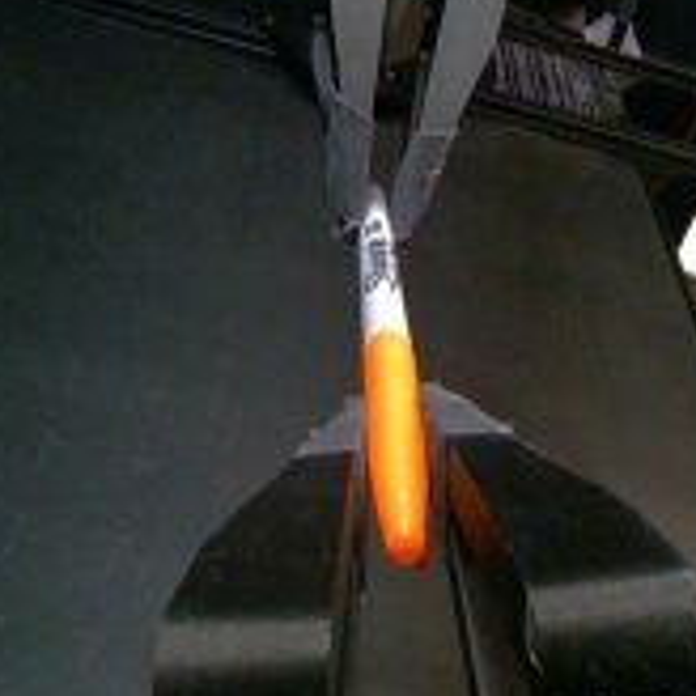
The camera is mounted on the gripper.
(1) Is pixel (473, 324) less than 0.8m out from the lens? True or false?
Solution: True.
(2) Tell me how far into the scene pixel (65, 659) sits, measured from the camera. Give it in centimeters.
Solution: The camera is 32.7cm from pixel (65, 659).
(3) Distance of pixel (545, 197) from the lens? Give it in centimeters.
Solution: That's 64.4cm.
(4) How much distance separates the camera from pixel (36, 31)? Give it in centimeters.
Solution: I'd estimate 62.6cm.
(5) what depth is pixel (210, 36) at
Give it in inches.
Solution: About 26.7in.
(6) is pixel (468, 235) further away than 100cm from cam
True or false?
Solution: False.
